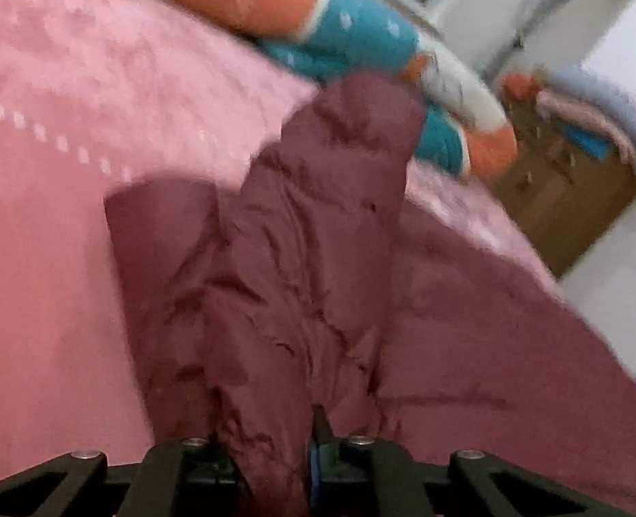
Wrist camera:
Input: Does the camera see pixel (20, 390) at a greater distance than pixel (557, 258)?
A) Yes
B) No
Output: B)
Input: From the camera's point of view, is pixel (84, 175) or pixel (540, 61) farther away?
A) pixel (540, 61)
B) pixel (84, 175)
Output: A)
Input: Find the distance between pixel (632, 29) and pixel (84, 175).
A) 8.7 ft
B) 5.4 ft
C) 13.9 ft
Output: A)
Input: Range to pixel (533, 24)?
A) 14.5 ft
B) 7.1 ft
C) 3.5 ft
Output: B)
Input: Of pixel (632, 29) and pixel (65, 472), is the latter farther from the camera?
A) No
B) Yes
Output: A)
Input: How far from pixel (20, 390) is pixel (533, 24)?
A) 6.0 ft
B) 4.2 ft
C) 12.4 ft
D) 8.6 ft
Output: D)
